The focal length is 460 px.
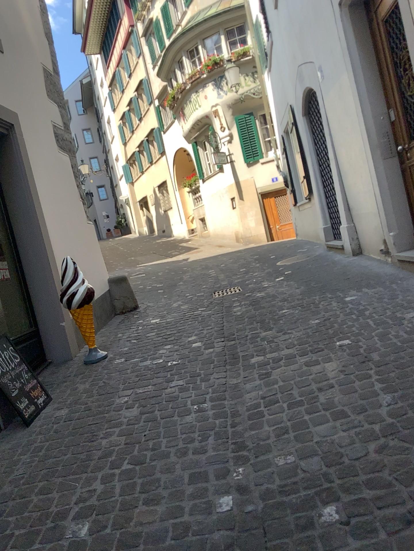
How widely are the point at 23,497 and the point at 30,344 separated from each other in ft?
7.94

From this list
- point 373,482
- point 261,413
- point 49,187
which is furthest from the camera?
point 49,187

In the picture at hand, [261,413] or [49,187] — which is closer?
[261,413]

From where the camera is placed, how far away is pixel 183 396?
9.68 feet

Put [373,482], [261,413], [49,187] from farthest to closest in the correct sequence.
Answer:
1. [49,187]
2. [261,413]
3. [373,482]

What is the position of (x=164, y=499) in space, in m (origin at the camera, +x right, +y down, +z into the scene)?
(-0.19, 0.97, 1.97)

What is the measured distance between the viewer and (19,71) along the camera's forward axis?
4781 mm

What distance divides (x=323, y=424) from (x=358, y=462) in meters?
0.35

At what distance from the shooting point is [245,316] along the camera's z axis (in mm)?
4418

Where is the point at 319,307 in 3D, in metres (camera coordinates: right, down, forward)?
(0.99, 0.30, 4.07)

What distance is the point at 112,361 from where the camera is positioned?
3988mm

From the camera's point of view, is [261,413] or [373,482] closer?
[373,482]

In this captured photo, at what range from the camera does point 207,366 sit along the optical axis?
11.1 ft

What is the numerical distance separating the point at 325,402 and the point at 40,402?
1973 mm

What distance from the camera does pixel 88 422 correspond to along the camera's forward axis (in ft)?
9.45

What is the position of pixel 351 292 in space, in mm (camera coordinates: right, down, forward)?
(1334, 175, 4266)

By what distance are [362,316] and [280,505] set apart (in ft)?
6.72

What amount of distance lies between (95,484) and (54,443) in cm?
63

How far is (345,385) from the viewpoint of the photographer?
8.30 ft

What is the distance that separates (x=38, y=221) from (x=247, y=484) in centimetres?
325

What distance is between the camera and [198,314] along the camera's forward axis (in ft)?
16.2

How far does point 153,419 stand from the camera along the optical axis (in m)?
2.71
